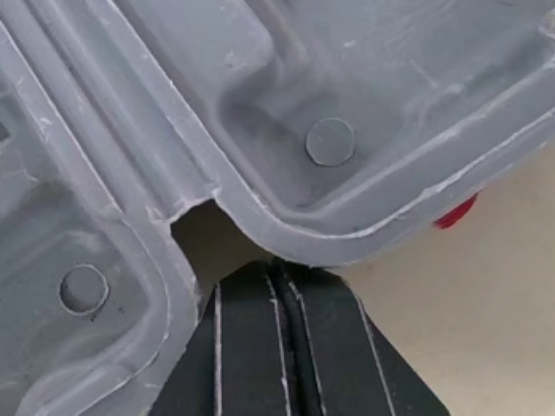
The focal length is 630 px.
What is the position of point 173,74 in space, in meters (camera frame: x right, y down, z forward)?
(-0.016, -0.020, 0.092)

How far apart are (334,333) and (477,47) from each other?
0.05 meters

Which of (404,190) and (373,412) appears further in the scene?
(404,190)

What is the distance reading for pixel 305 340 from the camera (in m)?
0.07

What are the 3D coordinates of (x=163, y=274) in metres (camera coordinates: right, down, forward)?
(-0.015, 0.009, 0.081)

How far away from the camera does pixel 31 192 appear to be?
0.317 ft

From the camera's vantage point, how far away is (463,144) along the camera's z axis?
0.08 m

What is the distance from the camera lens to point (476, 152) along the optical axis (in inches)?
3.29

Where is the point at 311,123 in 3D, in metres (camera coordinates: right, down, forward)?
(0.005, -0.013, 0.100)

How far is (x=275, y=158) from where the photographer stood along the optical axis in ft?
0.31

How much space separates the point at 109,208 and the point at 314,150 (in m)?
0.03

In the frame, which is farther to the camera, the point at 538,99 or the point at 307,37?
the point at 307,37

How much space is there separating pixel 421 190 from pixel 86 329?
0.183 feet

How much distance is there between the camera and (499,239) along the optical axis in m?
0.11

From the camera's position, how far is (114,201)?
85 millimetres

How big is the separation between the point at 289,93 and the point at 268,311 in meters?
0.04

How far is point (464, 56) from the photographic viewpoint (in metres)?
0.10

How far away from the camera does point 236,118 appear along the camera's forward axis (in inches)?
3.72

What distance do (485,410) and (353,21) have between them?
0.07 m

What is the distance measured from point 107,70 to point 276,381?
53 mm

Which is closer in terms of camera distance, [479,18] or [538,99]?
[538,99]
